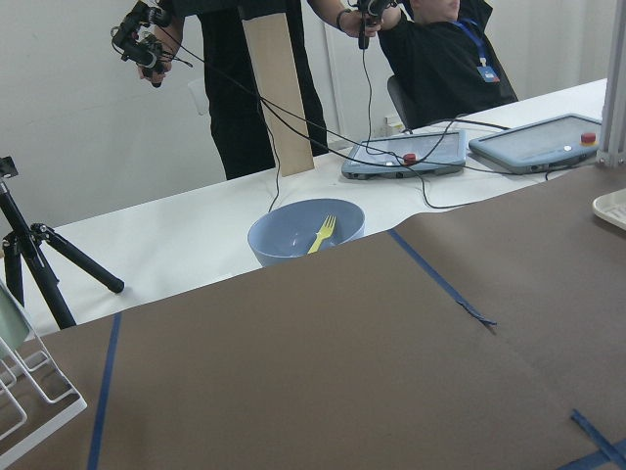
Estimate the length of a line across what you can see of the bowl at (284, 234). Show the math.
True span ~ 19.4 cm
Edges: (249, 244), (361, 210)
Span in the image = sqrt((361 - 249)**2 + (244 - 210)**2) = 117 px
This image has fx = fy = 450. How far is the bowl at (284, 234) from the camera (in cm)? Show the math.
Distance from the camera = focal length * true span / span in the image = 450 * 19.4 / 117 = 74.6 cm
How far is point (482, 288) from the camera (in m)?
0.517
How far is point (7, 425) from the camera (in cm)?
45.8
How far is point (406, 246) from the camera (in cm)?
62.2
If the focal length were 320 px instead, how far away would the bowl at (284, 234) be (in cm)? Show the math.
Distance from the camera = focal length * true span / span in the image = 320 * 19.4 / 117 = 53.1 cm
